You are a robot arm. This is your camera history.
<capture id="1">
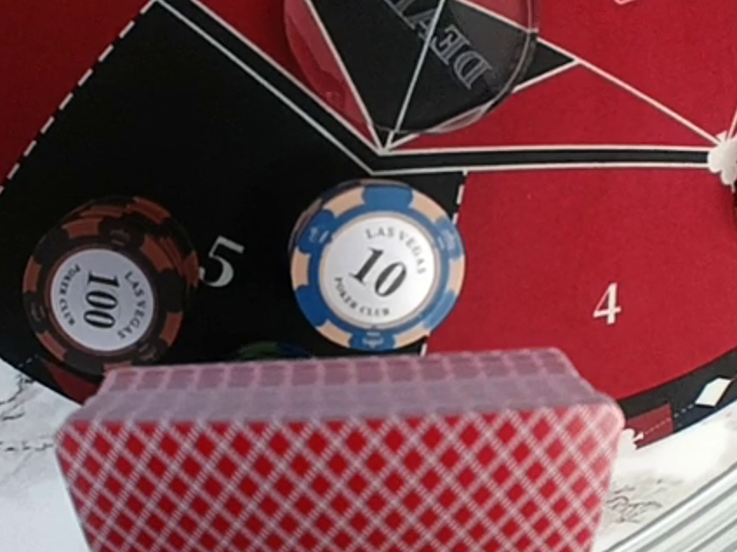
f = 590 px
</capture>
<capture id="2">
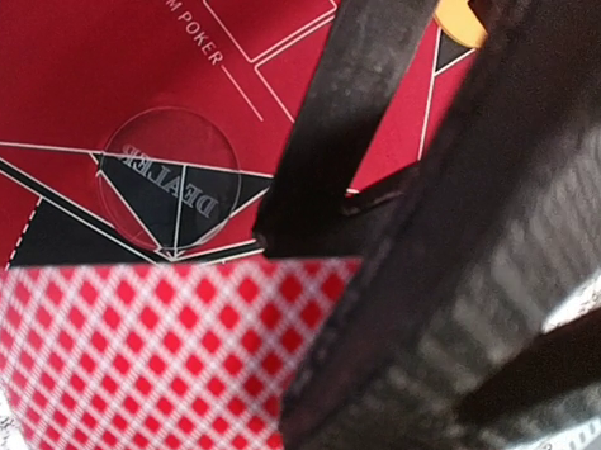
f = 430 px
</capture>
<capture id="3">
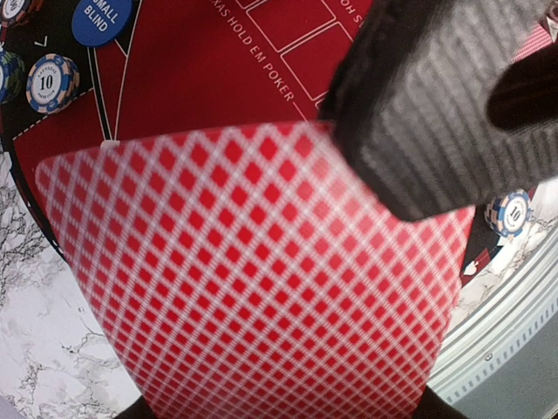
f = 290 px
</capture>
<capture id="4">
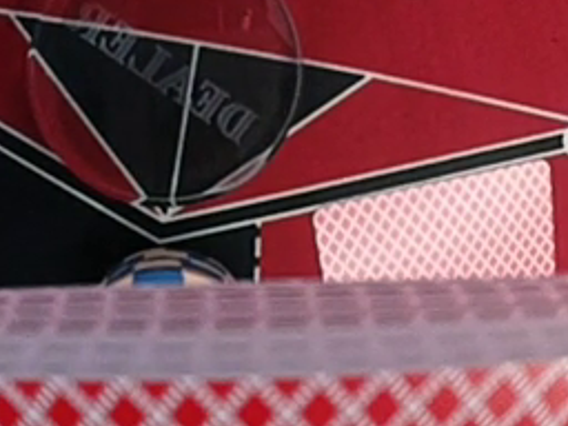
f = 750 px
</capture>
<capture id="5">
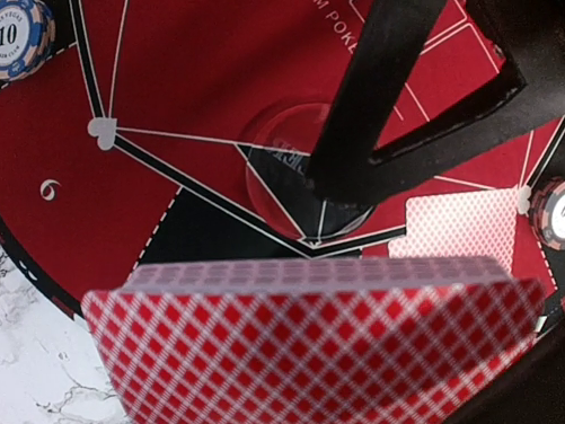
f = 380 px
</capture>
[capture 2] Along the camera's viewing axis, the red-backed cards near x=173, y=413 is 4 centimetres out.
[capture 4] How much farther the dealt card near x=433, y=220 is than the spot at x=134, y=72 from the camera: 3 centimetres.
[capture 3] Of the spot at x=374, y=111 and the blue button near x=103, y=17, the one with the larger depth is the blue button near x=103, y=17.
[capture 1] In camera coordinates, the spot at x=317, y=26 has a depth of 13 centimetres.
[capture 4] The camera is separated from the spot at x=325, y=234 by 18 centimetres.
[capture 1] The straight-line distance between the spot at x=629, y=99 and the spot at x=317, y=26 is 9 centimetres.
